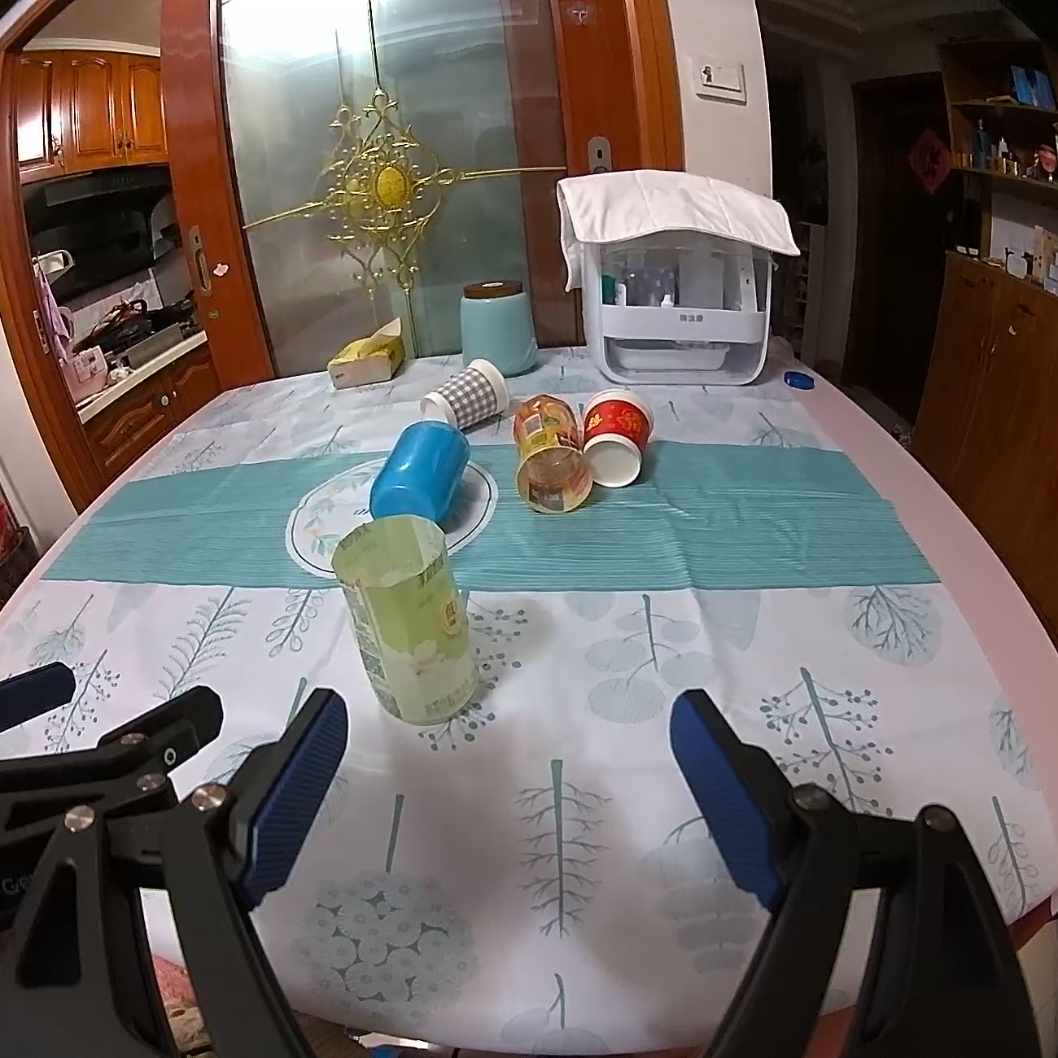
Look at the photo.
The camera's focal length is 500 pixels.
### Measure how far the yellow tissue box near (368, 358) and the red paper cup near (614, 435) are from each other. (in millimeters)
Approximately 481 millimeters.

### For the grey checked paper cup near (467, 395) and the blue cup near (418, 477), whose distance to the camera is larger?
The grey checked paper cup is further.

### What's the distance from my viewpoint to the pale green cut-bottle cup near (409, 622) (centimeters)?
22.7 centimeters, roughly.

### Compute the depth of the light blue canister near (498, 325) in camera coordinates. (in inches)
Maybe 25.4 inches.

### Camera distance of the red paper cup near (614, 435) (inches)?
Around 16.5 inches.

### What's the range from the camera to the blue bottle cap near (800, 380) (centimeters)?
Its depth is about 63.6 centimeters.

